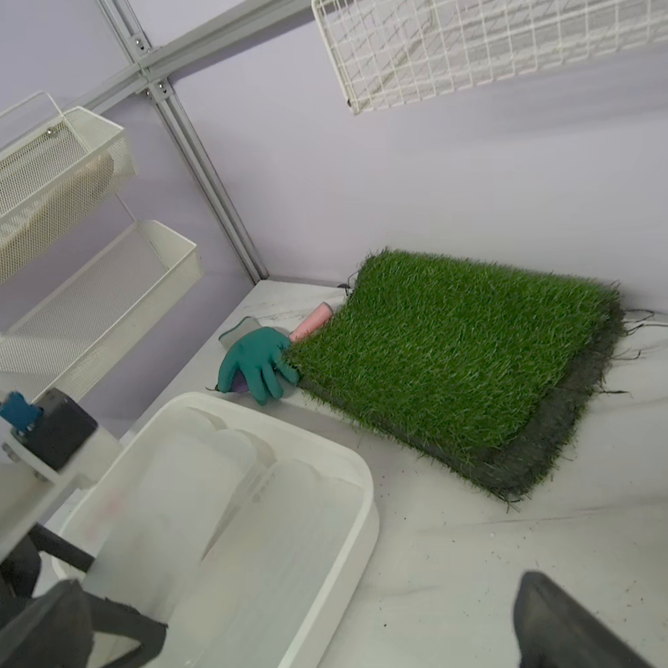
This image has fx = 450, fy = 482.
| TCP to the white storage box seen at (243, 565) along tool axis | 0.25 m |
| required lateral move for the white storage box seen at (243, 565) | left |
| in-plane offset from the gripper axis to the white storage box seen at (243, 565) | 0.05 m left / 0.30 m down |
